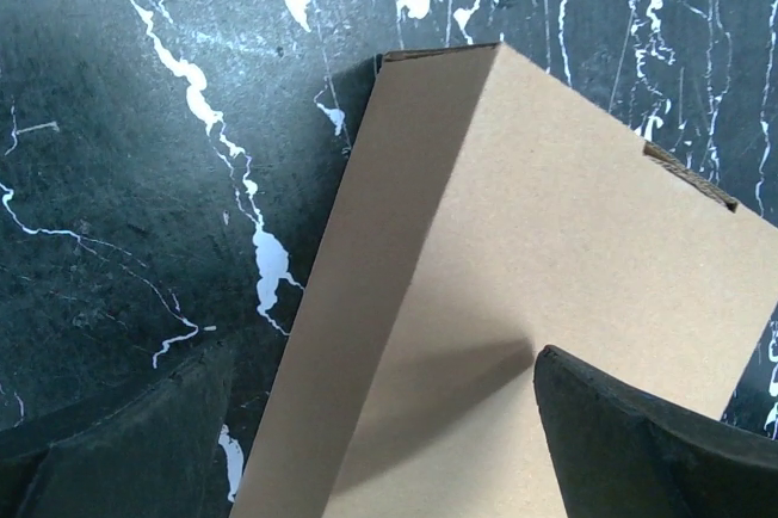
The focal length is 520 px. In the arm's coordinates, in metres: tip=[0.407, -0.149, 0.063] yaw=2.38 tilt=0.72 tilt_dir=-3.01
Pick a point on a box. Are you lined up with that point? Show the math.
Box: at (526, 233)
Spot straight below the gripper: (380, 352)
Offset right in the picture ≈ 0.033 m
Offset up in the picture ≈ 0.036 m
Picture right, in the arm's axes = (cos(yaw), sin(yaw)) = (cos(2.38), sin(2.38)) = (-0.724, 0.690)
Picture up, in the arm's axes = (-sin(yaw), cos(yaw)) = (-0.690, -0.724)
Move = offset right × picture right + offset up × picture up = 0.033 × (-0.724, 0.690) + 0.036 × (-0.690, -0.724) = (-0.049, -0.003) m
Goal = tip + move = (0.407, -0.149) + (-0.049, -0.003) = (0.358, -0.152) m
Distance to move = √((-0.049)² + (-0.003)²) = 0.049 m
Lined up (within 0.02 m)? 0.049 ≥ 0.02, so no
